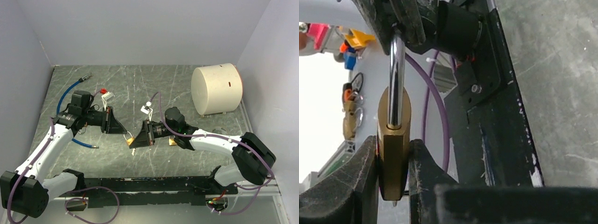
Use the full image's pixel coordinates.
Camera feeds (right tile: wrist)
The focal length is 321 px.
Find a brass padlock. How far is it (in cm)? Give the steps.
Location: (394, 142)
Edge pixels: (377, 118), (410, 119)
Apparent size = √((410 - 377)² + (119 - 118)²) = 33 px
Physical size ≈ 1.2 cm
Depth = focal length · physical size / apparent size = 321 · 1.2 / 33 = 11.7 cm
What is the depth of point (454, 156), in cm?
42.8
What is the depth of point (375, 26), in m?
0.103
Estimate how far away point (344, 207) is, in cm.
6.8
